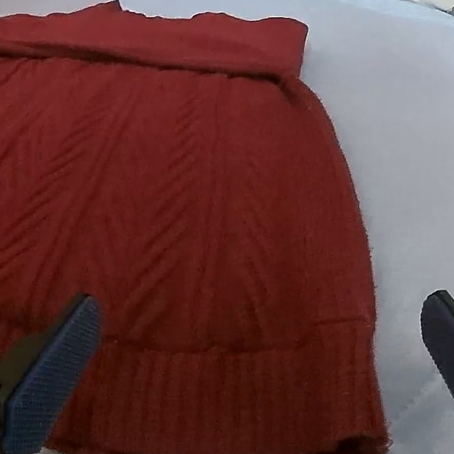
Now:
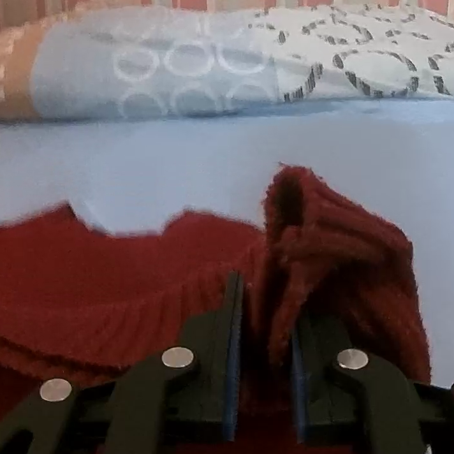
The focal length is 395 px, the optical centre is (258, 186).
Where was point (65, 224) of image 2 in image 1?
[116, 11]
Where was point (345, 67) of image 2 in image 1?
out of view
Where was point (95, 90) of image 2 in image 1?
out of view
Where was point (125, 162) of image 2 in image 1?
out of view
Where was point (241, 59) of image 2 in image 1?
out of view
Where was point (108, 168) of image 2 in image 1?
out of view
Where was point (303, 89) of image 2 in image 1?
out of view
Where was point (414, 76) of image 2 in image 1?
out of view
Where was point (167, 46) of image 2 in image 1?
out of view
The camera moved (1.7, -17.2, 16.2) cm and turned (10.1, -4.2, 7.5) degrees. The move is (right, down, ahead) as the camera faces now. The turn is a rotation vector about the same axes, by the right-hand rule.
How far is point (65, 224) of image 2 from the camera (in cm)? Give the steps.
Match in image 1: (116, 11)
Lens distortion: too large to triangulate
Depth by eye ~ 38.4 cm
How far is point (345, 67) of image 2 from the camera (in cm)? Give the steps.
Match in image 1: out of view, so can't triangulate
Depth by eye ~ 68.5 cm
